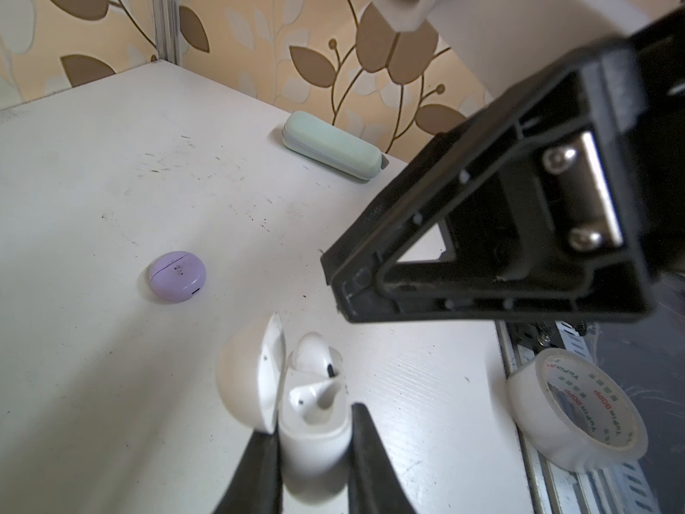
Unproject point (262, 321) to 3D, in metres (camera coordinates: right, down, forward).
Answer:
(-0.028, 0.021, 0.097)

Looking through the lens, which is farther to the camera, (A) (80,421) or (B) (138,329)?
(B) (138,329)

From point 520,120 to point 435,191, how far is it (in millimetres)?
24

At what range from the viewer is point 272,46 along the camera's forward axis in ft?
1.96

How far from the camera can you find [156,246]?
29.1cm

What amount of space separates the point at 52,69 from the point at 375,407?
64.9 centimetres

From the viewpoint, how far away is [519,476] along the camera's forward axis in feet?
0.90

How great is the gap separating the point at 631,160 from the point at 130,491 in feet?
0.91

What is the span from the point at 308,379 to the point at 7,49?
0.60m

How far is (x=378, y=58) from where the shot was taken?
0.58 m

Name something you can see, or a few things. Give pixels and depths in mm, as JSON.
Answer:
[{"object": "white charging case", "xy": [315, 437], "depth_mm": 72}, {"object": "lid", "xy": [251, 377], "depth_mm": 78}, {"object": "shut lilac case", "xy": [177, 276], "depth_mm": 255}]

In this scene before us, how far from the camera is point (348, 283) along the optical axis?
3.35 inches

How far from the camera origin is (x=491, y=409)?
0.31 metres

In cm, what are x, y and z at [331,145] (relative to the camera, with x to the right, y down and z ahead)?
(-2.2, -17.4, 48.1)

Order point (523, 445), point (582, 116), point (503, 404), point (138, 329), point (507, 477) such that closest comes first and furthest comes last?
point (582, 116)
point (138, 329)
point (507, 477)
point (523, 445)
point (503, 404)

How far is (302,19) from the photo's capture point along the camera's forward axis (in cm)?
56.2

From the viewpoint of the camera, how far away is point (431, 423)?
27.4cm

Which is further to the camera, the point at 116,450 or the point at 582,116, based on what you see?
the point at 116,450
